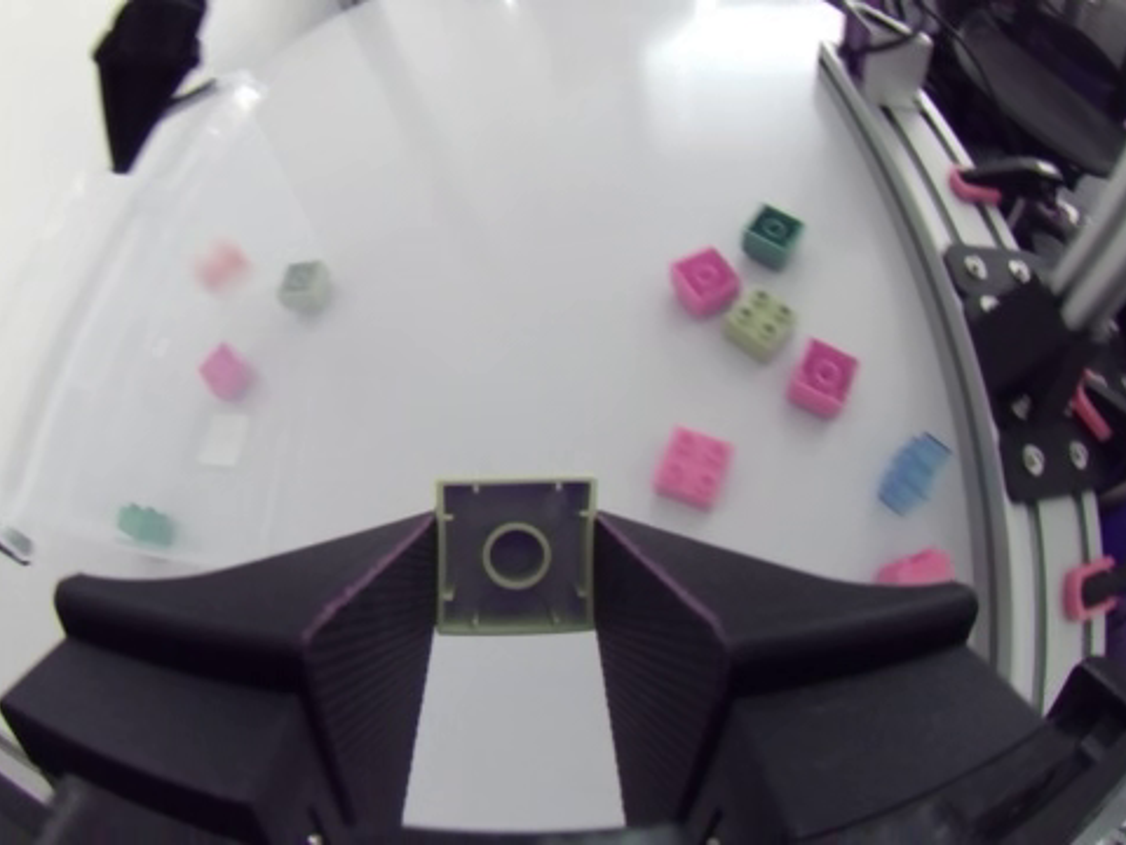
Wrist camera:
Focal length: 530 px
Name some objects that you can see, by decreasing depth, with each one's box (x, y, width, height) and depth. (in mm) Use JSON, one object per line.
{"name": "gray green toy block", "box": [277, 261, 54, 51], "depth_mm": 357}
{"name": "gray green toy block", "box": [741, 204, 61, 66], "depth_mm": 303}
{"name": "pink toy block", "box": [671, 246, 70, 71], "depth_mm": 288}
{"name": "gray green toy block", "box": [725, 289, 68, 72], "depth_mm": 268}
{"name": "pink toy block", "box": [195, 242, 54, 51], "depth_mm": 251}
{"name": "pink toy block", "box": [788, 340, 71, 78], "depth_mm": 242}
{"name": "pink toy block", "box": [654, 427, 78, 82], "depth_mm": 241}
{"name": "pink toy block", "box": [875, 549, 80, 38], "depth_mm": 176}
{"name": "gray green toy block", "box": [436, 479, 160, 157], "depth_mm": 97}

